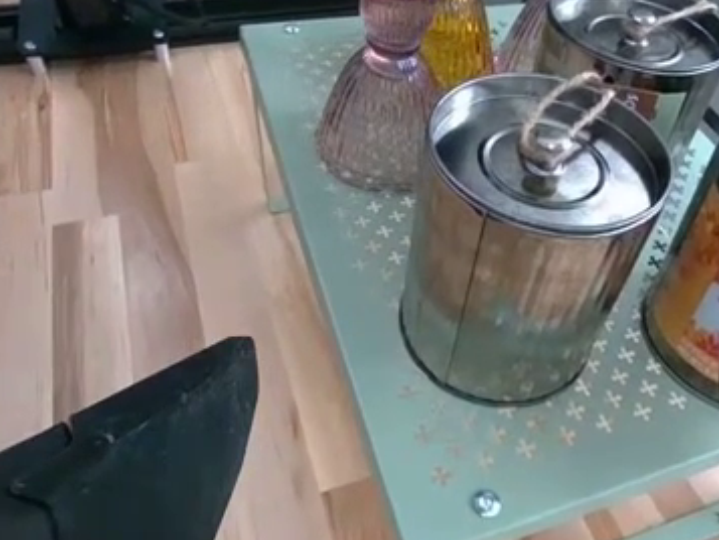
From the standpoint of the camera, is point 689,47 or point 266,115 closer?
point 689,47

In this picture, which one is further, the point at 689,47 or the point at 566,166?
the point at 689,47

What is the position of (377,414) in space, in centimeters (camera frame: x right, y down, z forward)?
(0.7, 5.0, 22.9)

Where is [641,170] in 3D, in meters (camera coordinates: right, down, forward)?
(0.087, -0.031, 0.192)

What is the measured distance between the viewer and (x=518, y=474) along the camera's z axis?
0.215 m

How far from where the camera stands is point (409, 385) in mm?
237

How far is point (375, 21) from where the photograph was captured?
0.277m

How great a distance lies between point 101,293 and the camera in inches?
17.91

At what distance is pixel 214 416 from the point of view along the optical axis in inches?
3.63

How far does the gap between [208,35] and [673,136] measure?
0.523m

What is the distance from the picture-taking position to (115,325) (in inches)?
17.24

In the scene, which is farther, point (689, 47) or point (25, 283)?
point (25, 283)

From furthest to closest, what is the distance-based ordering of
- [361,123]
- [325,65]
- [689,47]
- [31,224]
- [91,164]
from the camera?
1. [91,164]
2. [31,224]
3. [325,65]
4. [361,123]
5. [689,47]

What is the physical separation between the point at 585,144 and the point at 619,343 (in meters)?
0.094

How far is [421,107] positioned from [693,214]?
0.426 ft

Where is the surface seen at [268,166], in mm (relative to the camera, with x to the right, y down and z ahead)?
(-71, -85, 541)

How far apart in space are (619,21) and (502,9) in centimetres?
18.5

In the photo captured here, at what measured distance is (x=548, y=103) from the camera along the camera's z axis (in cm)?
20.7

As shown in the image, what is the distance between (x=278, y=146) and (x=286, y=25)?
11.7 centimetres

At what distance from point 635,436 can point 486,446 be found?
0.178 ft

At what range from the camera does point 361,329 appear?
0.253m

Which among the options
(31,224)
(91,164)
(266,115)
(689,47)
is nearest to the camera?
(689,47)

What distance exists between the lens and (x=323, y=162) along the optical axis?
1.044 feet
